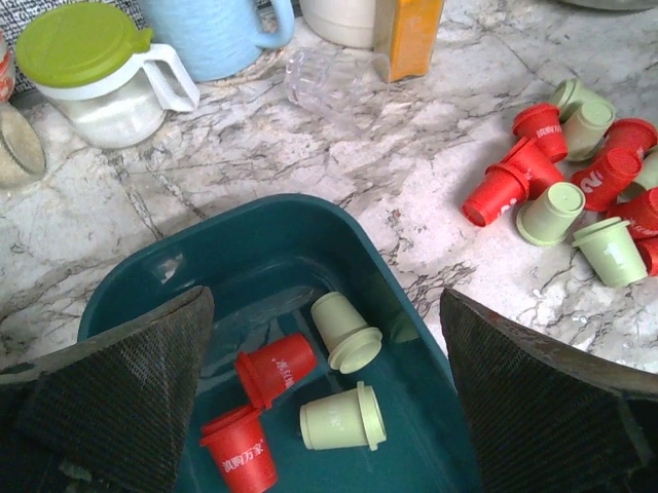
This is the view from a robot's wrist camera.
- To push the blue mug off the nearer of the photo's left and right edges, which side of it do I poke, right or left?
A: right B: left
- A: right
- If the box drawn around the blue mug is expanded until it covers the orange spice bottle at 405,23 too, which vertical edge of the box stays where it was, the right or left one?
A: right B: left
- B: left
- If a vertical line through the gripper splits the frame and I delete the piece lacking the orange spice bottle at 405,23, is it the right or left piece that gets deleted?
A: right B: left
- B: left
